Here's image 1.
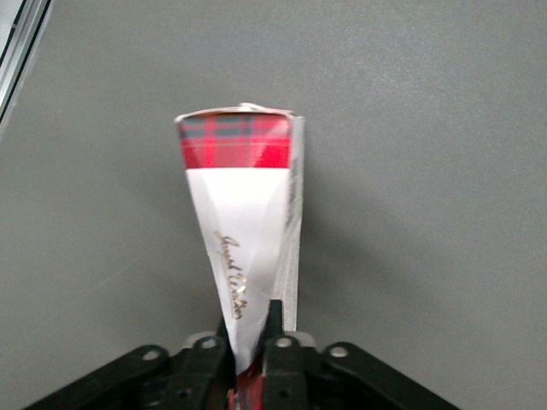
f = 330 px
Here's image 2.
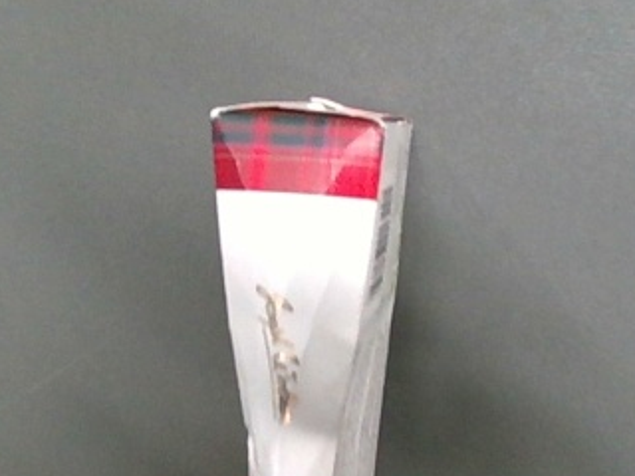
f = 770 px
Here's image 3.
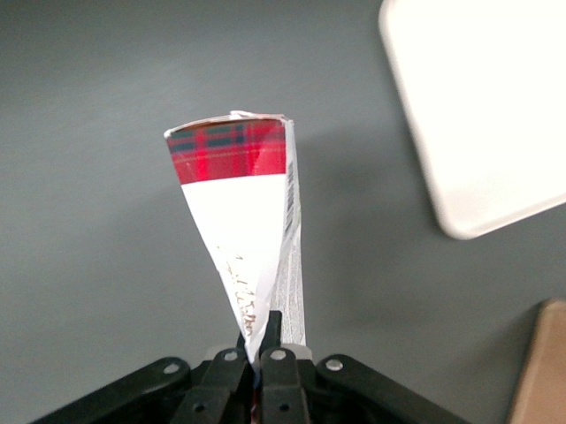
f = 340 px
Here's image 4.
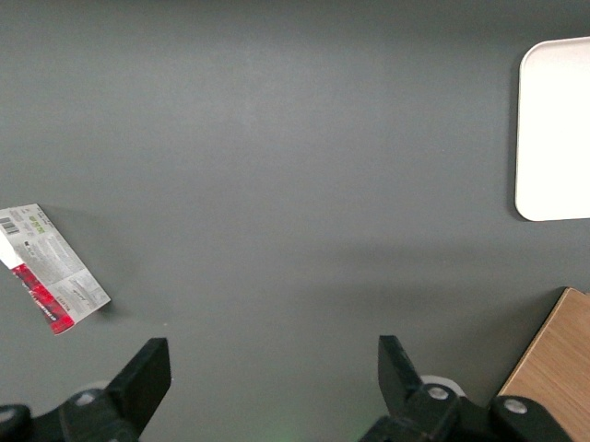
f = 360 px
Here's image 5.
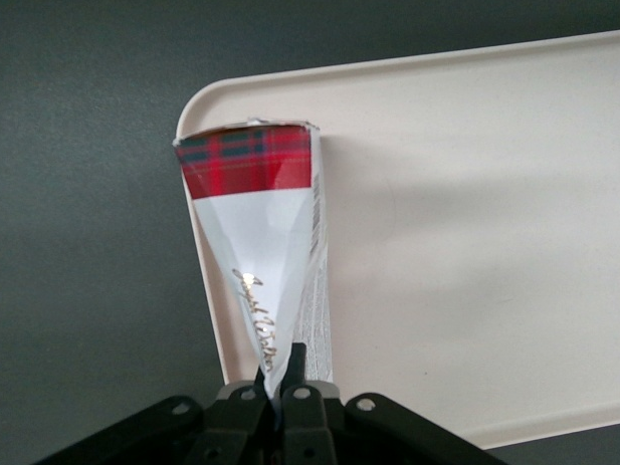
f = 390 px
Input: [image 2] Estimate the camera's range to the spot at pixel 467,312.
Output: approx. 275 mm
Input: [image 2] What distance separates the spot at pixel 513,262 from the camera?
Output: approx. 269 mm
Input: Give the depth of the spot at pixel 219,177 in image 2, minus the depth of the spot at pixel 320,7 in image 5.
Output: -36 mm
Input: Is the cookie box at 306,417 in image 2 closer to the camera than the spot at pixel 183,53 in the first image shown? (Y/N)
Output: Y
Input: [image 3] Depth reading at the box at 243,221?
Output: approx. 124 mm
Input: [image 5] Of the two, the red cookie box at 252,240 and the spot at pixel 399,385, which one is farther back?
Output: the spot at pixel 399,385
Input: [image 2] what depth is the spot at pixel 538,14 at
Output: approx. 258 mm
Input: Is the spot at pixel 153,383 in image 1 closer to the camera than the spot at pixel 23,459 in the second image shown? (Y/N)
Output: Y
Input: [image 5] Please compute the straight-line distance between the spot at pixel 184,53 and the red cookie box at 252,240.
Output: approx. 152 mm
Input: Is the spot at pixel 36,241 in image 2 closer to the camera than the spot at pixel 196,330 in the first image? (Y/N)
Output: N
